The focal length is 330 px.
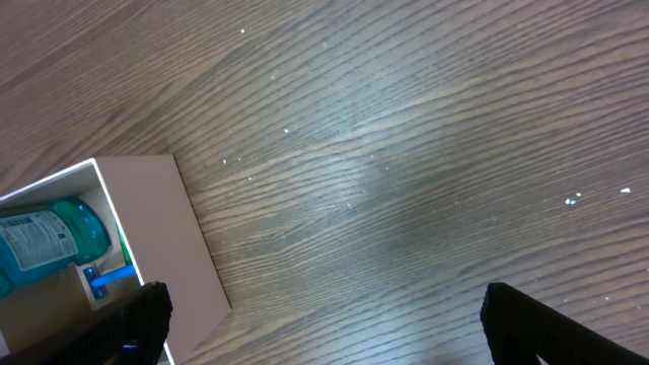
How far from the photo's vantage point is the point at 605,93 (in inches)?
10.80

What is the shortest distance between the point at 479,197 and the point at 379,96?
0.131m

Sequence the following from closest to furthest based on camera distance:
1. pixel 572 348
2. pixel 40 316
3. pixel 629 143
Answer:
pixel 572 348, pixel 629 143, pixel 40 316

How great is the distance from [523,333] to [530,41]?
291 millimetres

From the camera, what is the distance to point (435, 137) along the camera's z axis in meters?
0.305

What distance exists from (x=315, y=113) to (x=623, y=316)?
0.333 m

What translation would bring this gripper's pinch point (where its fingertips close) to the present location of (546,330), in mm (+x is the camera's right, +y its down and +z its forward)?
(47, -4, -27)

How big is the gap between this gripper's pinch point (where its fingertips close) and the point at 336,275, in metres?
0.252

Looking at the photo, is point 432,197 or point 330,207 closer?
point 432,197

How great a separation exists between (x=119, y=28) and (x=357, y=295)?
1.267 ft

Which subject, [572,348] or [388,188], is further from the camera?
[388,188]

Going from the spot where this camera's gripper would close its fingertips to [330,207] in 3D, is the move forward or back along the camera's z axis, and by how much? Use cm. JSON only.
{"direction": "forward", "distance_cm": 23.8}

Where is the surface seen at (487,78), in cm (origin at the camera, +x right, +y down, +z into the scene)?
(14.8, -9.1, 29.1)

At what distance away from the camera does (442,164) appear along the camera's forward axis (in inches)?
12.08

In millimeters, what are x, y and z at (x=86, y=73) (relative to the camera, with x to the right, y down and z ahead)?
(-269, -123, 373)

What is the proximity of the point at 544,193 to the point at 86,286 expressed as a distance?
51.6cm

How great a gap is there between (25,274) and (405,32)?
417mm

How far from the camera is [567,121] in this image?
282 millimetres

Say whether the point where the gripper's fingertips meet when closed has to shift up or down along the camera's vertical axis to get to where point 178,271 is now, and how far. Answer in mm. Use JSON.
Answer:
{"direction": "down", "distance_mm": 50}

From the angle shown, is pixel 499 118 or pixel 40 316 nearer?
pixel 499 118

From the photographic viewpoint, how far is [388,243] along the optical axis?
32.5 cm

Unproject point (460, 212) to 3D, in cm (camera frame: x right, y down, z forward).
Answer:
(13.1, 2.9, 30.8)

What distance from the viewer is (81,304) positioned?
1.289 ft

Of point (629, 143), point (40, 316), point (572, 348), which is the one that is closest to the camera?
point (572, 348)

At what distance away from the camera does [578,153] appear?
0.928 ft

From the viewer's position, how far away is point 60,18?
37.3 cm

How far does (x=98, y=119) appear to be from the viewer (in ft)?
1.235
